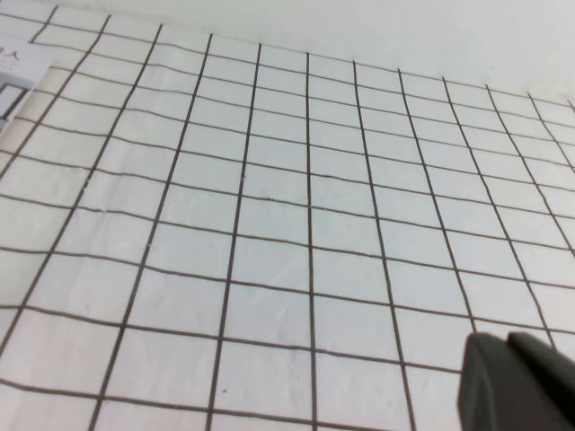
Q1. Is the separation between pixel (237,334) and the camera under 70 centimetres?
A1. yes

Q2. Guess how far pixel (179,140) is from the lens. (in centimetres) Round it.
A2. 39 centimetres

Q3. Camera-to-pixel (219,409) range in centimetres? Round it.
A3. 25 centimetres

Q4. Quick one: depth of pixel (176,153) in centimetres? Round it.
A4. 38 centimetres

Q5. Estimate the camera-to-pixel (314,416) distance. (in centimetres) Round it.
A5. 26 centimetres

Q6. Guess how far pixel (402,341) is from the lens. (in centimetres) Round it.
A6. 31 centimetres

